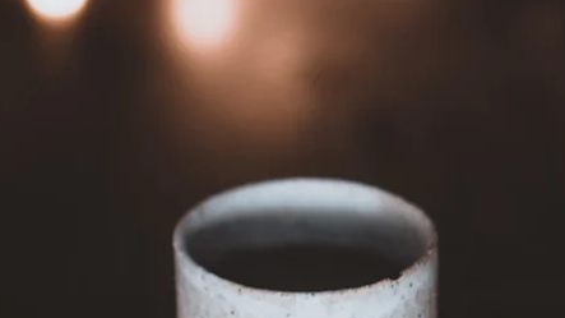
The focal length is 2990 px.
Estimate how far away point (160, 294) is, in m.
1.02
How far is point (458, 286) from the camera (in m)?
1.01
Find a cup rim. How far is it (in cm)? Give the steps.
Location: (310, 192)
Opposite edges: (176, 225), (435, 227)
Apparent span = sqrt((435 - 176)**2 + (227 - 225)**2) = 259 px
Physical span ~ 7.4 cm
Depth = focal length * physical span / apparent span = 2990 * 7.4 / 259 = 85.4 cm
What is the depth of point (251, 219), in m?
0.86
